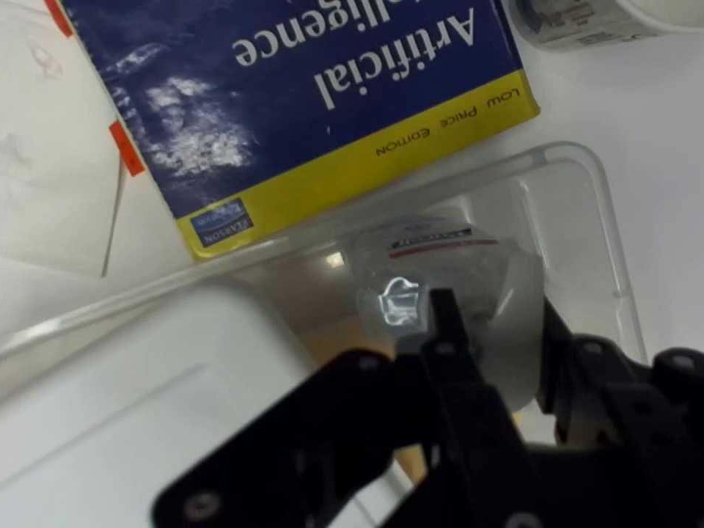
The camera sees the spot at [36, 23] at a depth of 0.27m.
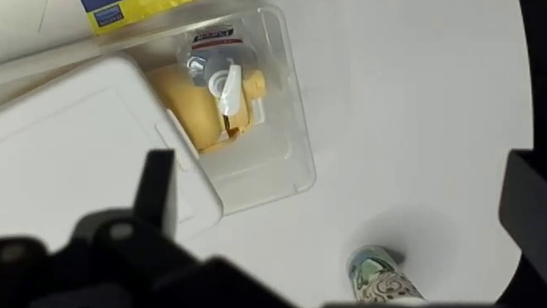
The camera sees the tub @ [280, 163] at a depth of 0.67m.
